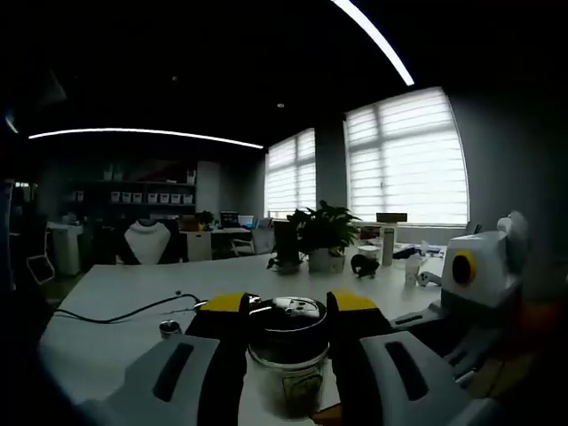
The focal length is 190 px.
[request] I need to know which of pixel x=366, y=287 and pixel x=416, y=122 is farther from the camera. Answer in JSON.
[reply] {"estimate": "pixel x=416, y=122"}
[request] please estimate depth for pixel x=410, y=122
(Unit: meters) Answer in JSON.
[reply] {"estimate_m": 1.8}
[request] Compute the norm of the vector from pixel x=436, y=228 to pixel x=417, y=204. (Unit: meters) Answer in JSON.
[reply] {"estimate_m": 0.4}
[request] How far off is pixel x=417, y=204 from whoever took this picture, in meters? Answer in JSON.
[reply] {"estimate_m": 1.8}
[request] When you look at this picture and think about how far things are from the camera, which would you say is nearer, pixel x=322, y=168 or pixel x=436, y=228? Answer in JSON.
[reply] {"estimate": "pixel x=436, y=228"}
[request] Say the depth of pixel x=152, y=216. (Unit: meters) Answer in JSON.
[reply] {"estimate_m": 3.8}
